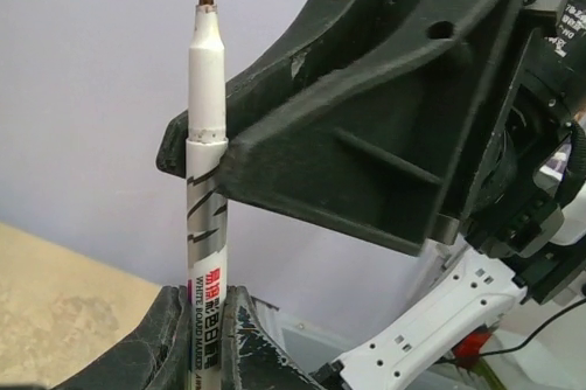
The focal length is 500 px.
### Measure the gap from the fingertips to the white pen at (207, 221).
3.9 centimeters

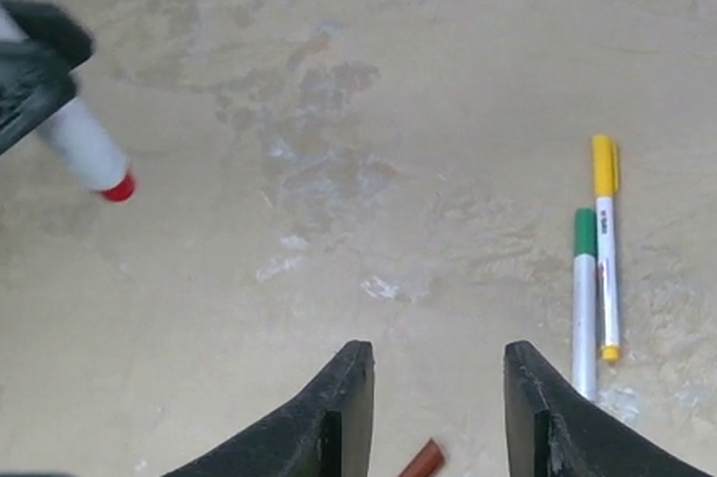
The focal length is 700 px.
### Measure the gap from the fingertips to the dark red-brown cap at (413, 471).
26.4 centimeters

